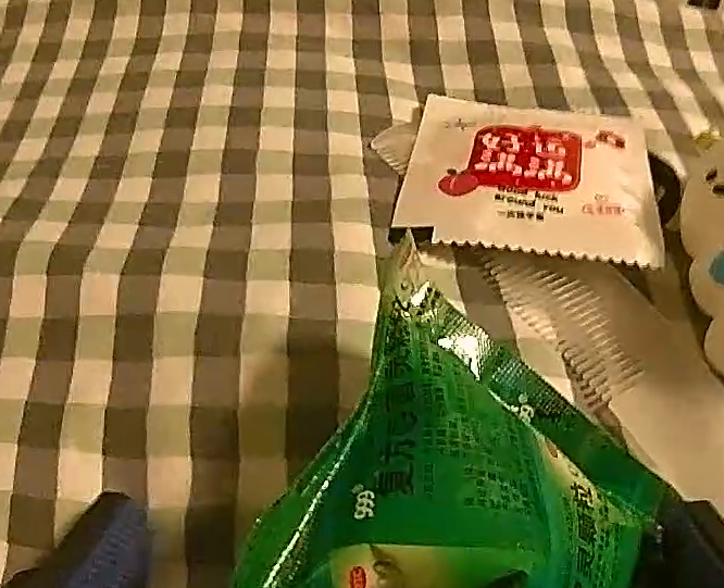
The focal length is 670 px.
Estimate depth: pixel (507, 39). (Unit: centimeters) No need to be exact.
That's 24 centimeters.
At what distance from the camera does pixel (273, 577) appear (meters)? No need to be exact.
0.09 meters or so.
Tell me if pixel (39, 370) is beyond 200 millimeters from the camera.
No.
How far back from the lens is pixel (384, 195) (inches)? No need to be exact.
It's 7 inches away.
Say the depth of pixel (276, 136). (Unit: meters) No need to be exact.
Maybe 0.20 meters.
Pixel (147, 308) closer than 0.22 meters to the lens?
Yes.
